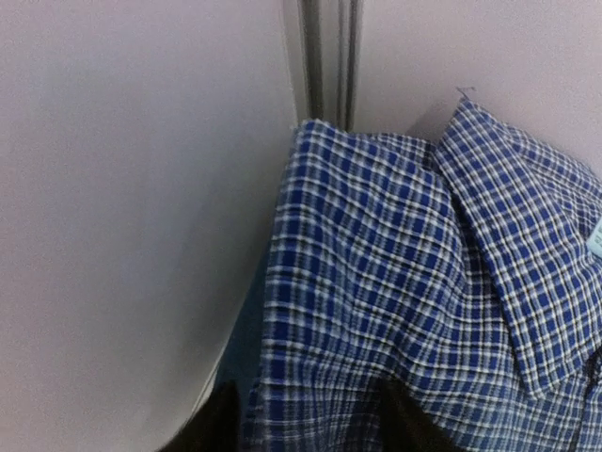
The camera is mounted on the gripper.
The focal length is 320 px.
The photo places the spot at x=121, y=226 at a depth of 9.3 cm.
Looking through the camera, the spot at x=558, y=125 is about 12.5 cm away.
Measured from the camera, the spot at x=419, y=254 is 10.0 cm away.
